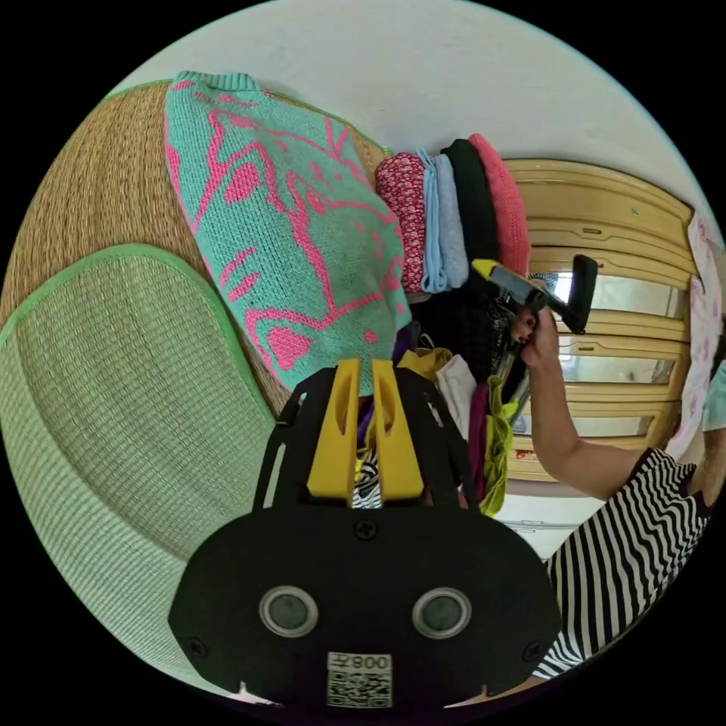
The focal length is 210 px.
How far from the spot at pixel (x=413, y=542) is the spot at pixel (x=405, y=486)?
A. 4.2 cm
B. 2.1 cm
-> B
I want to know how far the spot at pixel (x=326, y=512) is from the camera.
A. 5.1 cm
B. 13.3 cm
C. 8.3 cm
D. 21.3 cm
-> A
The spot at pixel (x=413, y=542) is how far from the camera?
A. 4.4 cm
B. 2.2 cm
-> A
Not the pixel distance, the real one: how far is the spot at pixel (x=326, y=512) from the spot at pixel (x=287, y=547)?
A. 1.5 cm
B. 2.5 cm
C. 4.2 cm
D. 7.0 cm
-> A
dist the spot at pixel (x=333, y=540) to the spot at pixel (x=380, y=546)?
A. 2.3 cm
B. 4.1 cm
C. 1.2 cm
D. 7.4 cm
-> C
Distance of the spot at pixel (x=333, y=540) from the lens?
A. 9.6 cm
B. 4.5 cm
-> B
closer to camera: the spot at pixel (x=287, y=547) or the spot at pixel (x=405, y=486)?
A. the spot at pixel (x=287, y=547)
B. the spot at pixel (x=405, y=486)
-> A
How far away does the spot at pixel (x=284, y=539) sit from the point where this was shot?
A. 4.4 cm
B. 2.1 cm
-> A
